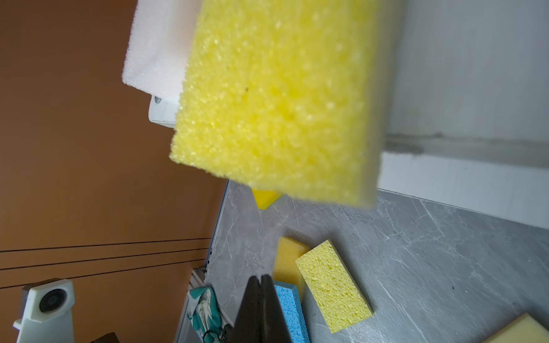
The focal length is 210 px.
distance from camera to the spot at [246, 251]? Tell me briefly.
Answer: The distance from the camera to the spot at [246, 251] is 0.550 m.
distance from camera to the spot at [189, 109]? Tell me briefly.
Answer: The distance from the camera to the spot at [189, 109] is 0.080 m.
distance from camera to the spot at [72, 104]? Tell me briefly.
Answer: The distance from the camera to the spot at [72, 104] is 0.387 m.
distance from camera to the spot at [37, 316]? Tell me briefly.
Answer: The distance from the camera to the spot at [37, 316] is 0.196 m.
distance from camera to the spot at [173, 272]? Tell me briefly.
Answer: The distance from the camera to the spot at [173, 272] is 0.642 m.
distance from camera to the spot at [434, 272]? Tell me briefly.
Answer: The distance from the camera to the spot at [434, 272] is 0.312 m.
